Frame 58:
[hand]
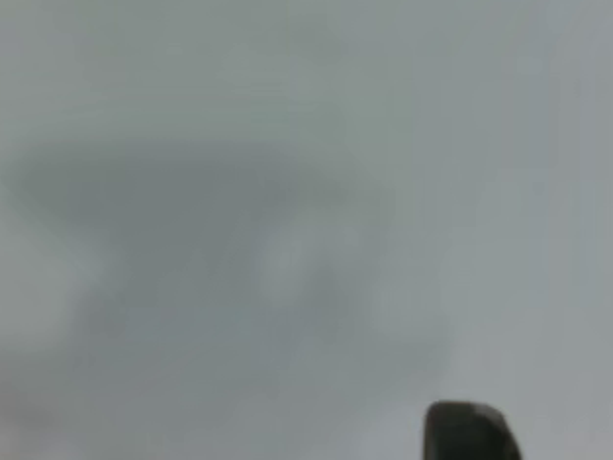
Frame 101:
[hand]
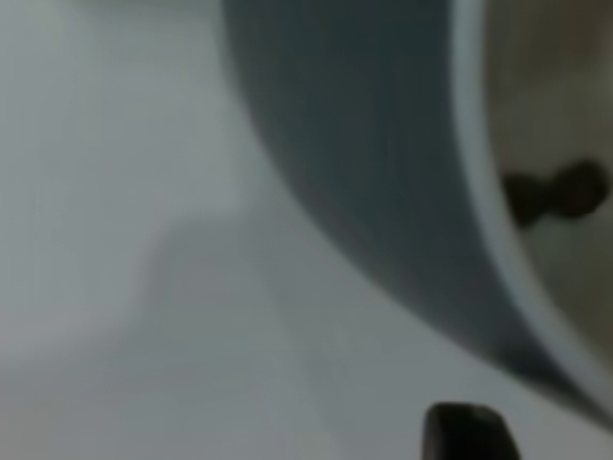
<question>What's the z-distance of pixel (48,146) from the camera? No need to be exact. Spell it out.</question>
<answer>Seventeen centimetres</answer>
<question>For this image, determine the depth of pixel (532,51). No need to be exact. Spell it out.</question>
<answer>Eighteen centimetres</answer>
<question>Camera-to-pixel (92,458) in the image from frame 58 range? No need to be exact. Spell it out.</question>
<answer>Forty-two centimetres</answer>
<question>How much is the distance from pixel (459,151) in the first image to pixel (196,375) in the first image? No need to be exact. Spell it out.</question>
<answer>Thirteen centimetres</answer>
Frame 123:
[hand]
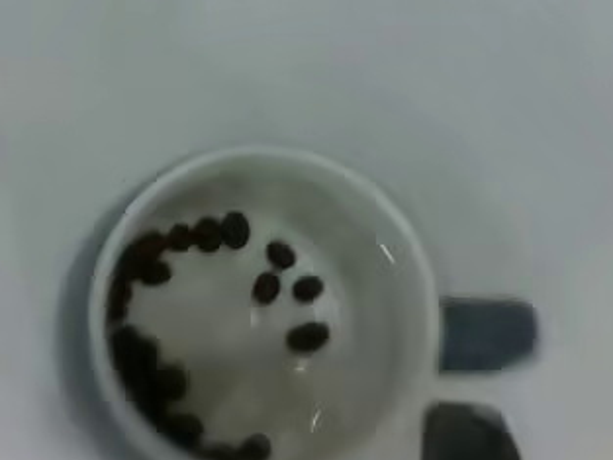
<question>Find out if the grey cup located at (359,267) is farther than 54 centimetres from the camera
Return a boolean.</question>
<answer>False</answer>
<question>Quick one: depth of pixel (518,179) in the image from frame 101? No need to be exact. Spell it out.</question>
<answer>Nineteen centimetres</answer>
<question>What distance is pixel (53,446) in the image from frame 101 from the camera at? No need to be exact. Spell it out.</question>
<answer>Eighteen centimetres</answer>
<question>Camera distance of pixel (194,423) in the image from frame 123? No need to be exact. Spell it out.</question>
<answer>Thirty-four centimetres</answer>
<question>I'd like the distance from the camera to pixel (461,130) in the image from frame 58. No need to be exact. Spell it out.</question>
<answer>Forty-five centimetres</answer>
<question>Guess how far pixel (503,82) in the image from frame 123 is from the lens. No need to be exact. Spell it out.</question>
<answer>Thirty-seven centimetres</answer>
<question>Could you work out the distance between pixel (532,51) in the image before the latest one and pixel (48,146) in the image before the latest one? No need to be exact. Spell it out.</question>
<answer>Seven centimetres</answer>
